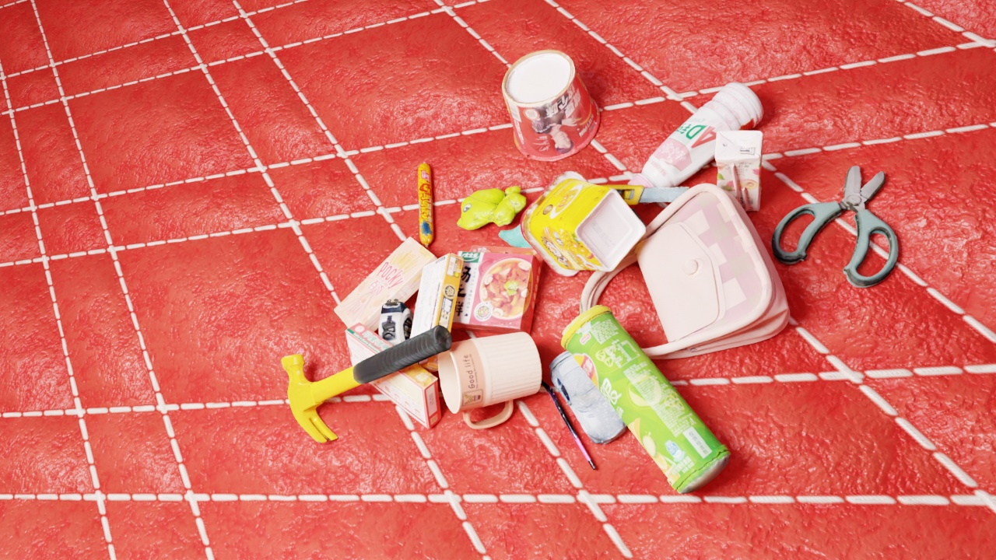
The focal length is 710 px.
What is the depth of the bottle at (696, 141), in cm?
95.8
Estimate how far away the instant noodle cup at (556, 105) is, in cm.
105.2
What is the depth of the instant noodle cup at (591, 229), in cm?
90.0
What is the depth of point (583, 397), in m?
0.83
